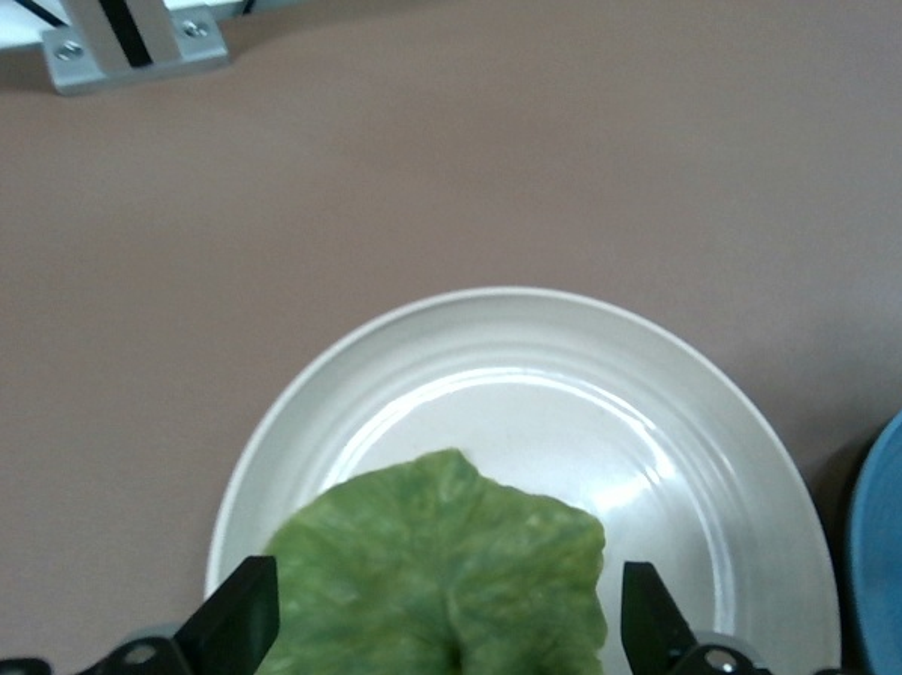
In this shot, the vertical image direction of the lettuce at 436,585 with respect to the beige plate at 528,363 is down.
Direction to move the gripper sideways, toward the beige plate at 528,363: right.
